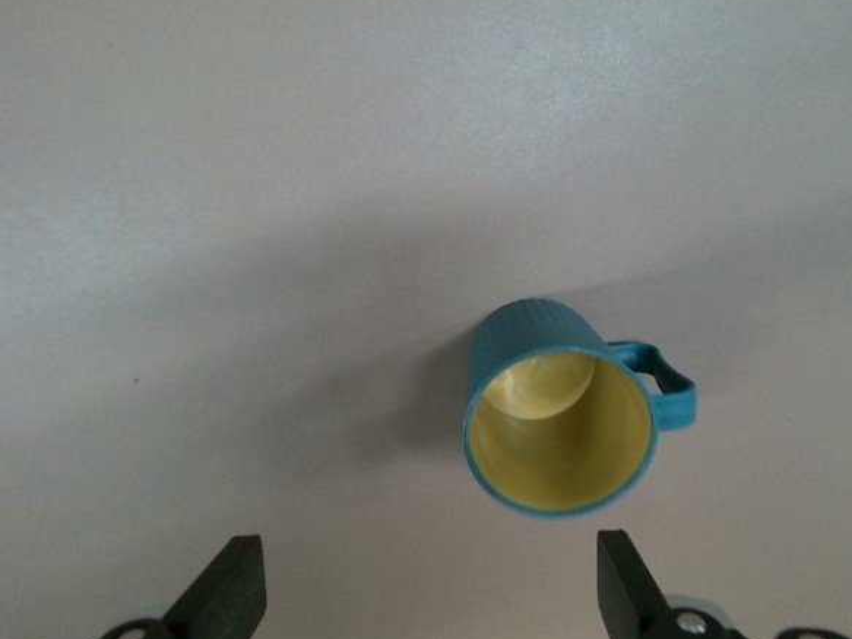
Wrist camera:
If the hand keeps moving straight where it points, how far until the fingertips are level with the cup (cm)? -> 17.8 centimetres
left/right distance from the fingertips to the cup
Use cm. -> right: 6.8 centimetres
